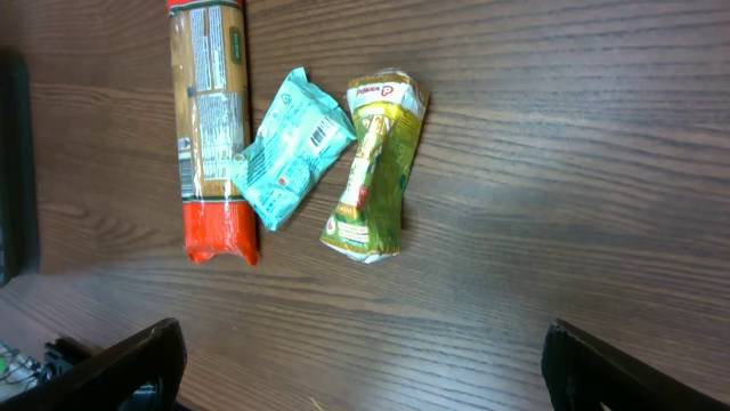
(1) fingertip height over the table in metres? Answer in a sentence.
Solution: The tips are 0.209 m up.
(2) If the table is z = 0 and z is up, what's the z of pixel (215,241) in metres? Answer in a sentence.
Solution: Its height is 0.031 m.
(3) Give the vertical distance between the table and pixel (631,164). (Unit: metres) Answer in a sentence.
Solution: It's 0.000 m up.
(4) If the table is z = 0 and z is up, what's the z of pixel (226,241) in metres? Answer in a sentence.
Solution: Its height is 0.030 m.
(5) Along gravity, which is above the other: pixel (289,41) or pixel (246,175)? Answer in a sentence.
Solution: It's pixel (246,175).
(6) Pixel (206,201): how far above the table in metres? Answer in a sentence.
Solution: It's 0.031 m up.
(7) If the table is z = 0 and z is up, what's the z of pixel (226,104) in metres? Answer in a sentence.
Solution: It's 0.027 m up.
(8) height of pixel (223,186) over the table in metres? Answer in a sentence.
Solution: Its height is 0.029 m.
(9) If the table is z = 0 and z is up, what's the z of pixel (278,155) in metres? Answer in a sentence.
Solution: It's 0.025 m up.
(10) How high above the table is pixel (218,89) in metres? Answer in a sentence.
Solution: Its height is 0.030 m.
